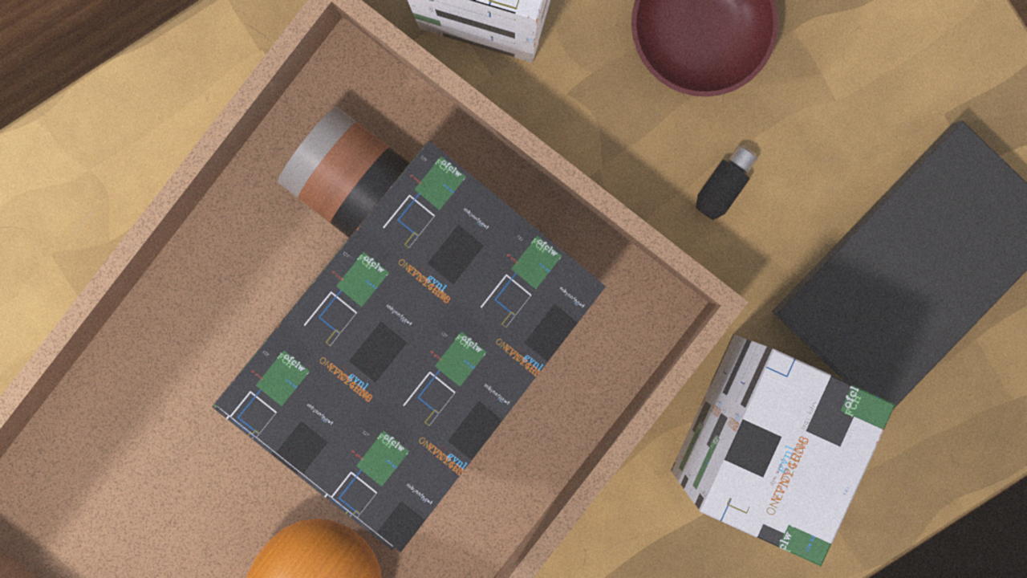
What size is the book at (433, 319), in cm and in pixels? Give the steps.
Real size ≈ 18.8 cm
Edges: (305, 480), (518, 214)
Size in the image = sqrt((518 - 305)^2 + (480 - 214)^2) = 341 px
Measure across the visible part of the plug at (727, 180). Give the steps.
Real size ≈ 4.7 cm
Edges: (704, 213), (750, 149)
Size in the image = sqrt((750 - 704)^2 + (213 - 149)^2) = 79 px
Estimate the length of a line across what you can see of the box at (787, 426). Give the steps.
Real size ≈ 9.0 cm
Edges: (741, 529), (814, 368)
Size in the image = sqrt((814 - 741)^2 + (529 - 368)^2) = 177 px
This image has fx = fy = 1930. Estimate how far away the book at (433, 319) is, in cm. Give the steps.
Depth = focal length * real size / size in the image = 1930 * 18.8 / 341 = 106.4 cm
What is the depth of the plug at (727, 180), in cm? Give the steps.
Depth = focal length * real size / size in the image = 1930 * 4.7 / 79 = 114.8 cm
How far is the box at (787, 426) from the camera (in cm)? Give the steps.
Depth = focal length * real size / size in the image = 1930 * 9.0 / 177 = 98.1 cm
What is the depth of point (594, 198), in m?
1.09
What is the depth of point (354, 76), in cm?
115.7
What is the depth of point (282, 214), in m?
1.16
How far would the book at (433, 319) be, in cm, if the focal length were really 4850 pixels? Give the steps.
Depth = focal length * real size / size in the image = 4850 * 18.8 / 341 = 267.4 cm
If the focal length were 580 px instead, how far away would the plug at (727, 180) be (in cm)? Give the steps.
Depth = focal length * real size / size in the image = 580 * 4.7 / 79 = 34.5 cm
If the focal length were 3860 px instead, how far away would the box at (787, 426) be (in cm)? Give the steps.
Depth = focal length * real size / size in the image = 3860 * 9.0 / 177 = 196.3 cm
